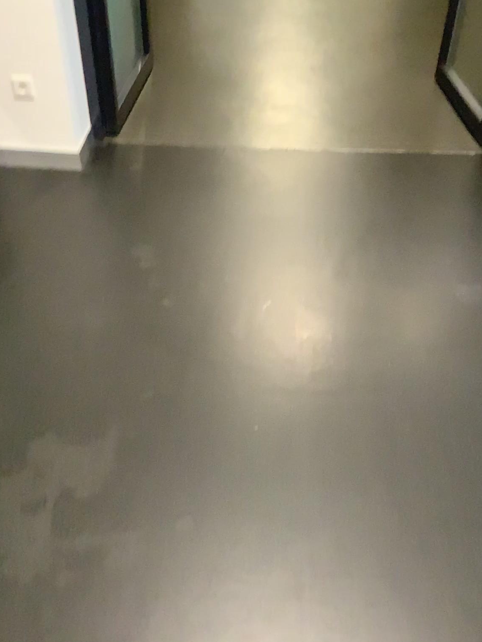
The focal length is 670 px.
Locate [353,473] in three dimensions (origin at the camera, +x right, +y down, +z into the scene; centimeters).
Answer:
(29, 40, 173)

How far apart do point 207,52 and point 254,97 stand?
0.68m

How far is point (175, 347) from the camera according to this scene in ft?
6.90

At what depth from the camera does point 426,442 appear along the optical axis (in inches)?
71.3

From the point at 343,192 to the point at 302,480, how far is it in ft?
5.04

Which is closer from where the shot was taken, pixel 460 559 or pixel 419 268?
pixel 460 559

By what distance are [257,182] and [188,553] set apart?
5.98 ft

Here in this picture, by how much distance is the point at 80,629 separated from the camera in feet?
4.60

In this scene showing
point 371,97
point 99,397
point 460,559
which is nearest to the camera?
point 460,559

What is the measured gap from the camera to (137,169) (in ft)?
9.95

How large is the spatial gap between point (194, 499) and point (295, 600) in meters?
0.36

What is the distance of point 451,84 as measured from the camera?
3810 millimetres

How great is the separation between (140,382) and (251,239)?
0.84 m

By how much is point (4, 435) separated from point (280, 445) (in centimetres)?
74

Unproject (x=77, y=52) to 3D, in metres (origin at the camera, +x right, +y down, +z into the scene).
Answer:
(-0.66, -1.08, 2.80)

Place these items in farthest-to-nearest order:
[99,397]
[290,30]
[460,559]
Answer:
[290,30] > [99,397] > [460,559]

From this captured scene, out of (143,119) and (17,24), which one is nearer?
(17,24)

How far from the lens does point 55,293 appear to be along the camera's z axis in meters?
2.29

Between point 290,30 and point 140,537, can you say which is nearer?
point 140,537

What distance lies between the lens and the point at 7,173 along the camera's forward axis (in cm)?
294

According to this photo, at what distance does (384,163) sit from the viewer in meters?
3.10

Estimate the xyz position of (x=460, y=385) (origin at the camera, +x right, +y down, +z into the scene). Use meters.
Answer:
(0.66, 0.19, 1.98)

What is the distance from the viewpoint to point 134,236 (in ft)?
8.47
